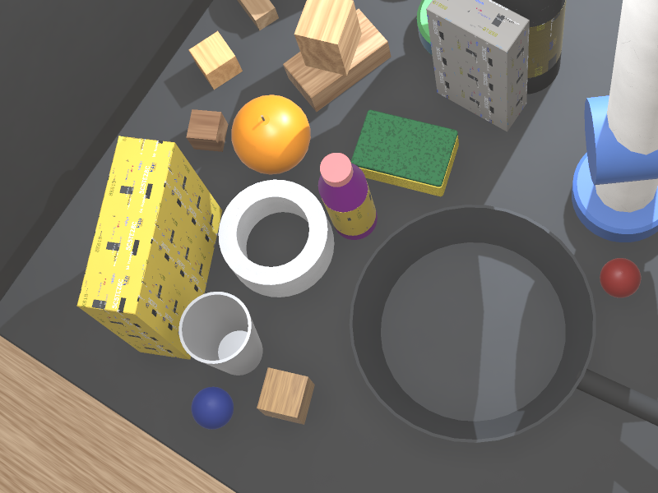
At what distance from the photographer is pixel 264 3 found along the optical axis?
131.0cm

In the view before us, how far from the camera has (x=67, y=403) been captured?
1.95m

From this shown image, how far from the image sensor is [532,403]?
1.15 m

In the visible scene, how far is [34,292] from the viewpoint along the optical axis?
4.168 ft

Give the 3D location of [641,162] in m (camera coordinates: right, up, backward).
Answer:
(0.275, 0.074, -1.031)

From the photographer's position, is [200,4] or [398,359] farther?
[200,4]

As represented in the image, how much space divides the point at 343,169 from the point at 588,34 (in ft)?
1.16

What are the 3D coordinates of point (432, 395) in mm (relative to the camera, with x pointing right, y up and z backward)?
(103, -149, -1169)

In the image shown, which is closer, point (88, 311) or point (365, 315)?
point (88, 311)

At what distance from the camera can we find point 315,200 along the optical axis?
1.20 meters

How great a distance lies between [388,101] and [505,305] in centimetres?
26.3

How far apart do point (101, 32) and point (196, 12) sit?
0.769 feet

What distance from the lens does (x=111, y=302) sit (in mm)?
1047

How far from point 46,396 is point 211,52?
885mm

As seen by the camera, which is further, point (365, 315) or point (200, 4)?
point (200, 4)

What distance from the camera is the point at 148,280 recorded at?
1.06m

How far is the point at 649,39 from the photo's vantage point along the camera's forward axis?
2.830ft
